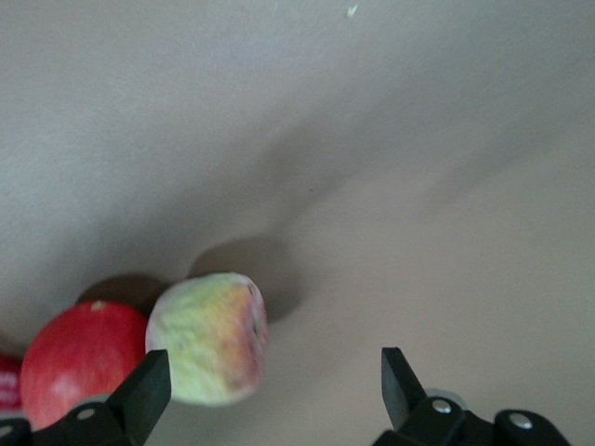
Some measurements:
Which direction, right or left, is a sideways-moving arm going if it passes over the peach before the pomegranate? Left
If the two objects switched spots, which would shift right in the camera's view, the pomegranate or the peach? The pomegranate
